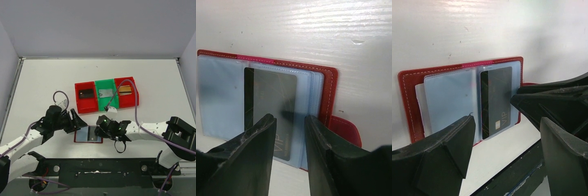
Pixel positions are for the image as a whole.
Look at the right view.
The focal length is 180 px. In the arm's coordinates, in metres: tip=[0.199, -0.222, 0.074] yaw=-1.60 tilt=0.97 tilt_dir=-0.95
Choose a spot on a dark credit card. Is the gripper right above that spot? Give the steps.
Dark credit card: pixel (497, 100)
Where the gripper would land: (463, 101)
Offset right in the image ~ 0.046 m
Offset up in the image ~ -0.012 m
Image right, in the arm's axes = (cos(yaw), sin(yaw)) = (cos(-1.60), sin(-1.60)) = (-0.029, -1.000)
Image up, in the arm's axes = (-sin(yaw), cos(yaw)) = (1.000, -0.029)
Move = offset right * image right + offset up * image up = 0.046 * (-0.029, -1.000) + (-0.012) * (1.000, -0.029) = (-0.013, -0.046) m
New position = tip + move = (0.199, -0.222) + (-0.013, -0.046) = (0.186, -0.268) m
Length of the move = sqrt((-0.013)**2 + (-0.046)**2) = 0.048 m
Lined up (within 0.02 m)? 0.048 >= 0.02, so no
